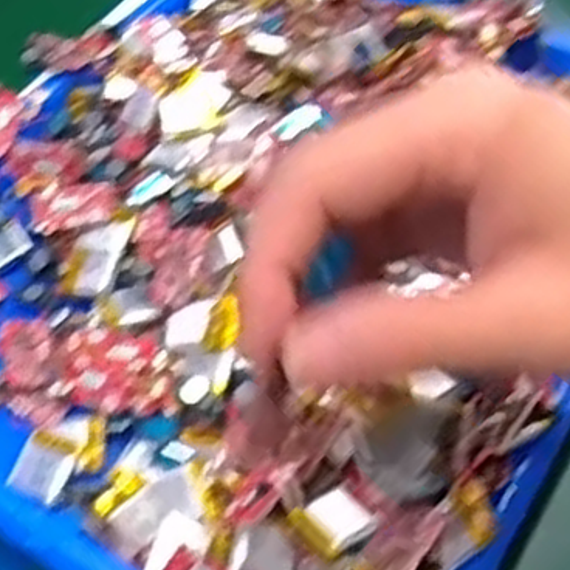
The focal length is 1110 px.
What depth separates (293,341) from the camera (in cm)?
25.5

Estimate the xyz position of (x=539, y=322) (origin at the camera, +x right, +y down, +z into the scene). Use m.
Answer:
(0.054, 0.008, 0.247)

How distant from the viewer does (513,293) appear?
248 mm

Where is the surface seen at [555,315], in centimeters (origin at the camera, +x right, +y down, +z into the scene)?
(5.8, 0.6, 24.7)

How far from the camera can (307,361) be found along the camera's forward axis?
254mm

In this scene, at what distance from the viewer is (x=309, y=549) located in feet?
1.098

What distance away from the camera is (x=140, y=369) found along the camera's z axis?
0.382 m

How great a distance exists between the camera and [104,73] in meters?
0.465

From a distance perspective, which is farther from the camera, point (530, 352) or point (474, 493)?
point (474, 493)

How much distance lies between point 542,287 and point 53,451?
0.186 metres

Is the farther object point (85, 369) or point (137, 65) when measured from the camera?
point (137, 65)

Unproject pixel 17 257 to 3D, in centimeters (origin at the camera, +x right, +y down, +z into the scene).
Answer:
(-10.2, -1.0, 42.0)

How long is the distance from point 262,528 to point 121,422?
67mm

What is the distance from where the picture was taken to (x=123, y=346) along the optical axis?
38.8 cm

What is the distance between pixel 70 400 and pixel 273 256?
0.509ft

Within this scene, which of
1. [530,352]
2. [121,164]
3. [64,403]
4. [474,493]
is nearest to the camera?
[530,352]

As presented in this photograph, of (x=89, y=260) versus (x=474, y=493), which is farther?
(x=89, y=260)

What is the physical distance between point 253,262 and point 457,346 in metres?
0.048

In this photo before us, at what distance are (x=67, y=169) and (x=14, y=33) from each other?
572mm

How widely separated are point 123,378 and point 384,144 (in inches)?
6.48

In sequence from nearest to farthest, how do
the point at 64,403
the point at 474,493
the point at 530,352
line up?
1. the point at 530,352
2. the point at 474,493
3. the point at 64,403

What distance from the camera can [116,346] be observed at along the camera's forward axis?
0.388 m

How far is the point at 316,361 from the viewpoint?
254mm
